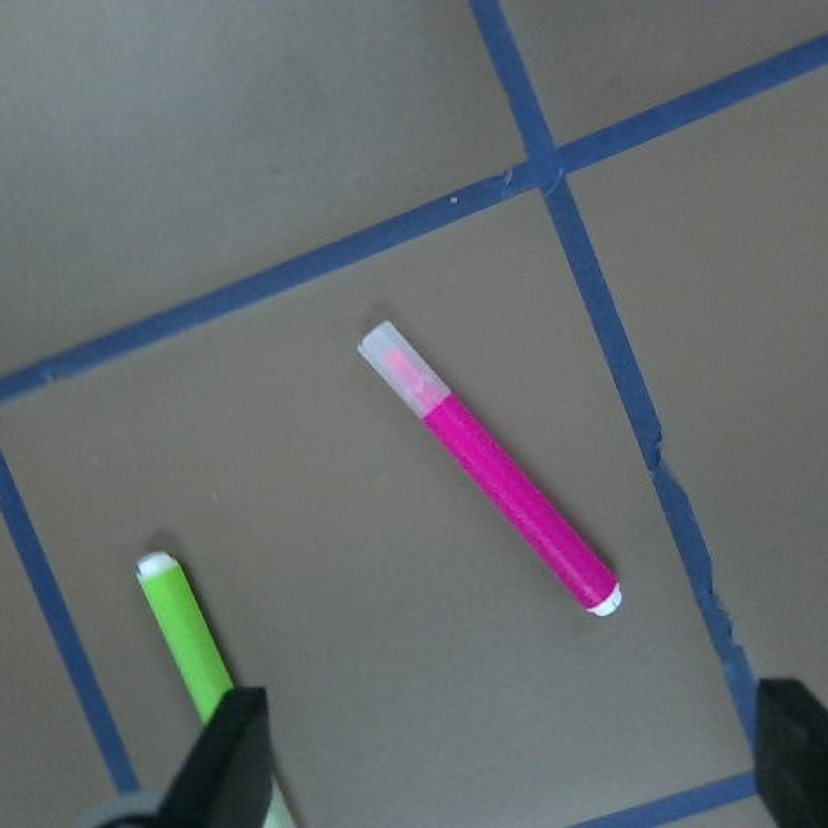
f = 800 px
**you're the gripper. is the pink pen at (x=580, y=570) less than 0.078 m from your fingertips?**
No.

